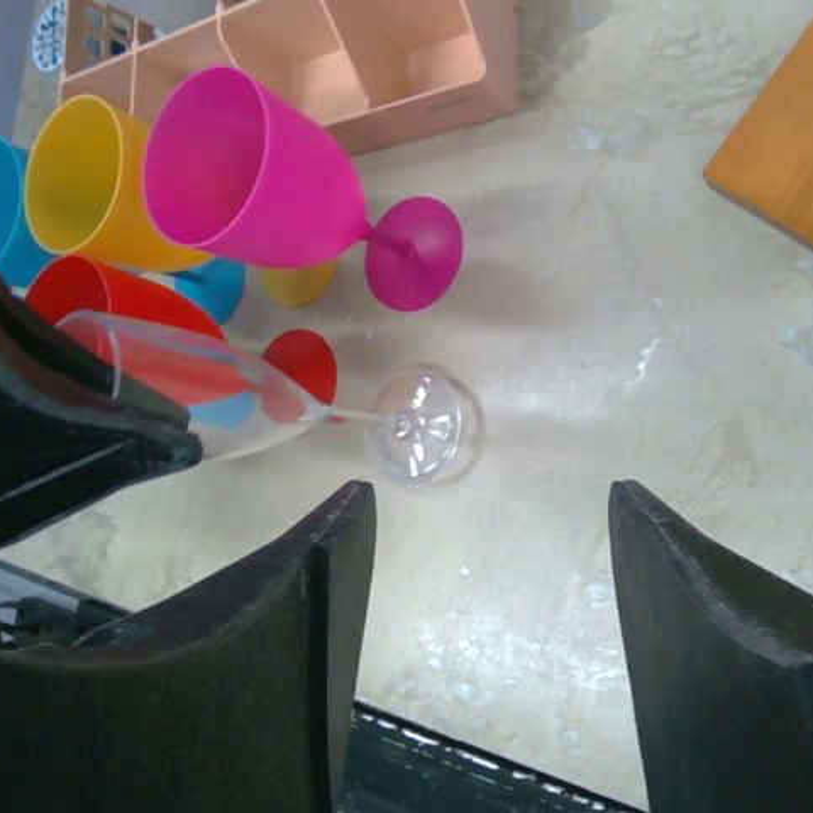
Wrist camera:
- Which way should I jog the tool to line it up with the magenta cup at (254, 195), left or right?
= left
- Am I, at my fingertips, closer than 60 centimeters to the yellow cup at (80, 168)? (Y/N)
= Y
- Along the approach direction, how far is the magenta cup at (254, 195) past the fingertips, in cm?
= 19
